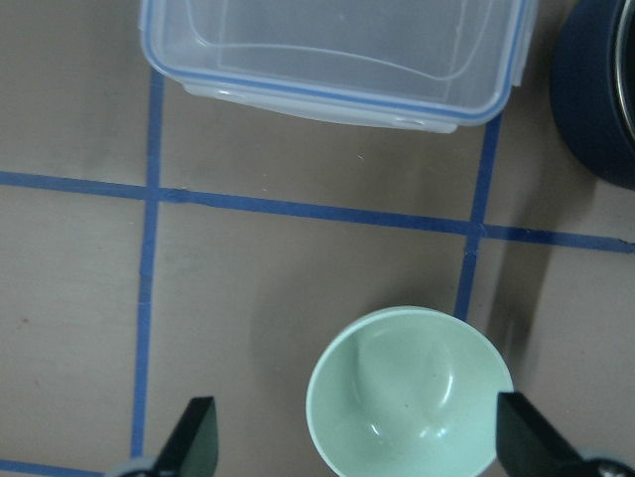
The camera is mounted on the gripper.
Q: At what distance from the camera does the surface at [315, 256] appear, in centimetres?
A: ~34.0 centimetres
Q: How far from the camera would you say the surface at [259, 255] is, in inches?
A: ~13.4 inches
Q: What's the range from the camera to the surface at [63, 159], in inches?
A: ~13.2 inches
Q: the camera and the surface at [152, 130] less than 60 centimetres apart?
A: yes
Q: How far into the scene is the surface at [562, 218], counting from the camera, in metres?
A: ~0.329 metres
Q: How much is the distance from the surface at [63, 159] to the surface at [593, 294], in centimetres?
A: ~40.1 centimetres
